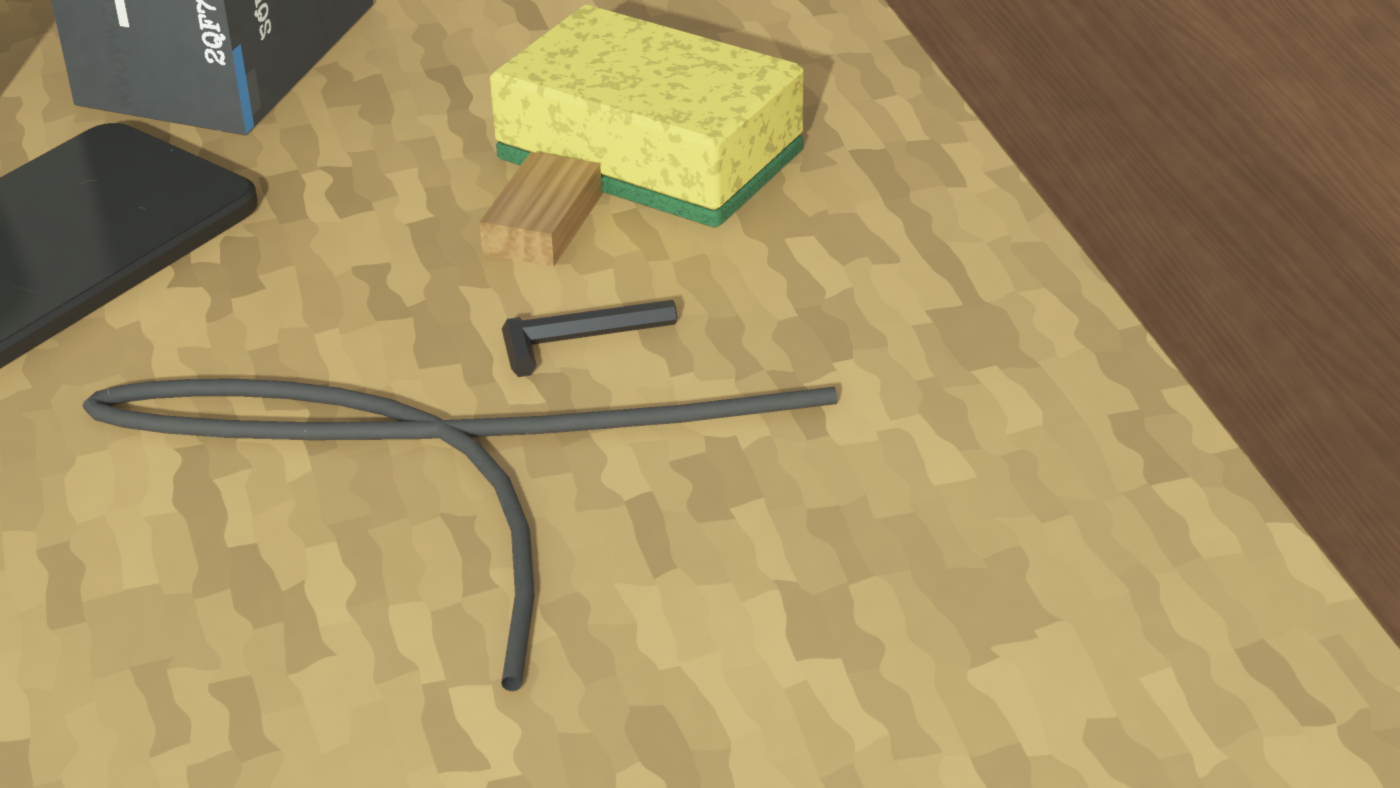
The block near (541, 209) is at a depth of 708 millimetres.
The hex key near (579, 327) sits 671 millimetres from the camera.
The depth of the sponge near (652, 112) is 713 millimetres.
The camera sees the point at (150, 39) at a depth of 758 millimetres.
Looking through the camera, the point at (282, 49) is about 781 millimetres away.
